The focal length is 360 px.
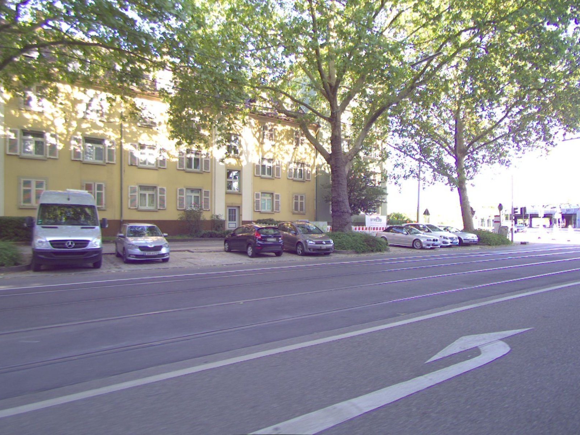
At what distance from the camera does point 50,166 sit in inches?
872

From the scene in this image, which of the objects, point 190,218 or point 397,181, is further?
point 397,181

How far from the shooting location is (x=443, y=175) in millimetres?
26868

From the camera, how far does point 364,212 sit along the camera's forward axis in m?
33.6

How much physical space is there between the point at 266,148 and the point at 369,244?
50.5 ft

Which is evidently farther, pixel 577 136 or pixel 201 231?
pixel 577 136

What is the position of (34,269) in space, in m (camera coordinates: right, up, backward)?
(-7.94, -1.55, -10.82)

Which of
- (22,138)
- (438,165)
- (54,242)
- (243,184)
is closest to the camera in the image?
(54,242)

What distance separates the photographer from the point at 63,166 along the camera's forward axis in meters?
22.6

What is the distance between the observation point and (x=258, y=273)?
33.2 feet

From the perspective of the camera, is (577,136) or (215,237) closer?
(215,237)

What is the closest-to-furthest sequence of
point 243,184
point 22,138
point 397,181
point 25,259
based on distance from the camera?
point 25,259 → point 22,138 → point 243,184 → point 397,181

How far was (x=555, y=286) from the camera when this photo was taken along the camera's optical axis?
848 centimetres

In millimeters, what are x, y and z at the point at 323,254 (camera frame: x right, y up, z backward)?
(1644, -1740, -17414)

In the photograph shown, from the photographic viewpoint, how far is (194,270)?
1085 centimetres

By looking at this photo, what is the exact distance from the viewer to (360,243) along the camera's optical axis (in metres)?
19.4

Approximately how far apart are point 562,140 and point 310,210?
22.2m

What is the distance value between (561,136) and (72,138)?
3695 cm

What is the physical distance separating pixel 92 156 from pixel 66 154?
5.07 feet

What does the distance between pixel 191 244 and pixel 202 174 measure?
9.31 metres

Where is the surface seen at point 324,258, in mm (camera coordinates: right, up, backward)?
(1416, -1631, -14811)

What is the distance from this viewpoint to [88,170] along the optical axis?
923 inches

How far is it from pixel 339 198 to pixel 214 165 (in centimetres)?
1236
